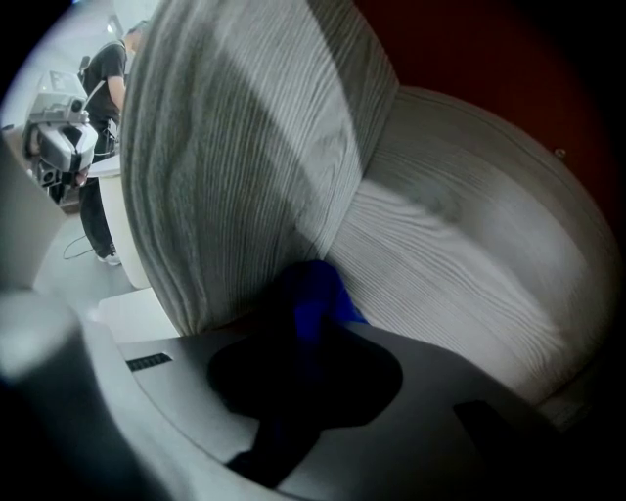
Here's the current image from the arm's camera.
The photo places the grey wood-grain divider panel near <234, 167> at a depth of 4.7 cm.
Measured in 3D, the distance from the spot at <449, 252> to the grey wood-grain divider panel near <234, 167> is 12.9 cm.
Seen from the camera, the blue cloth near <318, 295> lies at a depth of 10.2 cm.
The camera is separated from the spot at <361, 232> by 12.2 cm.
